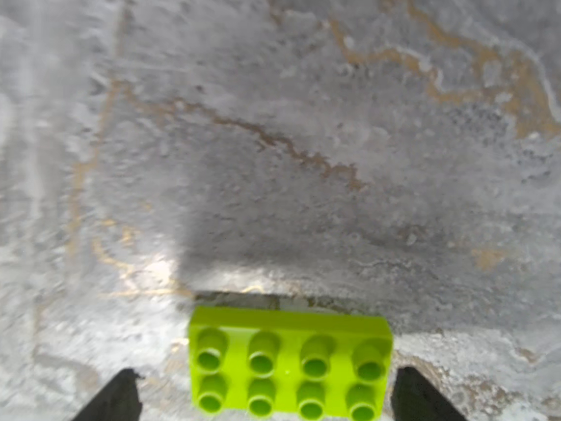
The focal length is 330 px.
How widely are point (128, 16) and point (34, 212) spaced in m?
0.063

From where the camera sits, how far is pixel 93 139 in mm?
92

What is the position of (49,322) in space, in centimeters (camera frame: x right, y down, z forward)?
(-8.1, 3.6, 11.4)

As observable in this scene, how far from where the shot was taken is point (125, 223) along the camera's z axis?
101mm

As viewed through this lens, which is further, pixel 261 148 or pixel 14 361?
pixel 14 361

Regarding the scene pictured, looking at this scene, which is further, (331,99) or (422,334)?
(422,334)

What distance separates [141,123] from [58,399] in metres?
0.107

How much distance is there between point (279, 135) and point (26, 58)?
0.232 feet

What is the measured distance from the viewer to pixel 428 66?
0.280 ft

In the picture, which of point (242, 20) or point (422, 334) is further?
point (422, 334)

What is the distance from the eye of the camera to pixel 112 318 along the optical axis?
11.3 cm

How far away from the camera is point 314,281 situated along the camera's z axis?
0.351ft

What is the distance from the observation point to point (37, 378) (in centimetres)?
12.2

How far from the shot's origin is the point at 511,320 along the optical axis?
111mm

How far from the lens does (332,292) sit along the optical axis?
108 mm

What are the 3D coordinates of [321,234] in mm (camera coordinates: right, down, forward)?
(12, 7, 102)

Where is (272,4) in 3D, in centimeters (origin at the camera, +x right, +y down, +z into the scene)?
(-0.2, -4.8, 8.1)

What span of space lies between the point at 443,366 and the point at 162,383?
10.0cm

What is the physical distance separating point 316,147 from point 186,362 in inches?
3.32

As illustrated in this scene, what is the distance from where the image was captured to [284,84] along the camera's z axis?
0.286 feet

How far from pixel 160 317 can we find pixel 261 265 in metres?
0.040
